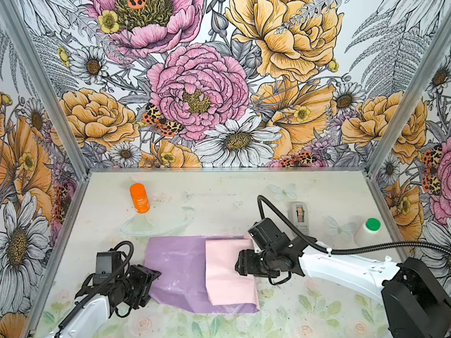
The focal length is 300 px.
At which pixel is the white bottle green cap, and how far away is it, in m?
(372, 225), 0.943 m
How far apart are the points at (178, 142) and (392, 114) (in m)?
0.797
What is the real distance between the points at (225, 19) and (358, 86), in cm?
49.5
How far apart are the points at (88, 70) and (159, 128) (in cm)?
29.8
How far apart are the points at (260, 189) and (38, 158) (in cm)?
78.1
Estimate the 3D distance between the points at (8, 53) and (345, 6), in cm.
94.5
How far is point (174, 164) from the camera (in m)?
1.276
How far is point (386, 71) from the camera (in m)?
0.984
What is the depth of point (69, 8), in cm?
83.8
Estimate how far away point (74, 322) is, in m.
0.519
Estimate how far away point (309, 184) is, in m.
1.215
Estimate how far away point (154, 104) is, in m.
1.063
